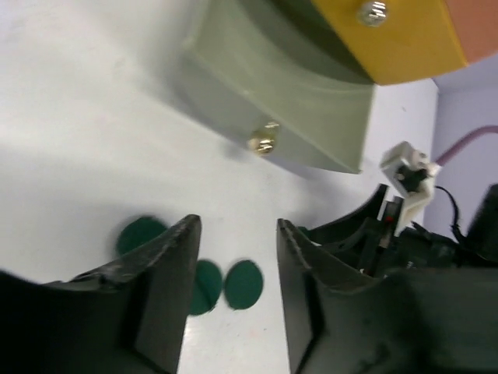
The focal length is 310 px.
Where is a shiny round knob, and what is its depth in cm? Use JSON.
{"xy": [372, 15], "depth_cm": 22.3}
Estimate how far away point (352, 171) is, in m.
0.30
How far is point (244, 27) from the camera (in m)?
0.28
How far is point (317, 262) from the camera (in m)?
0.09
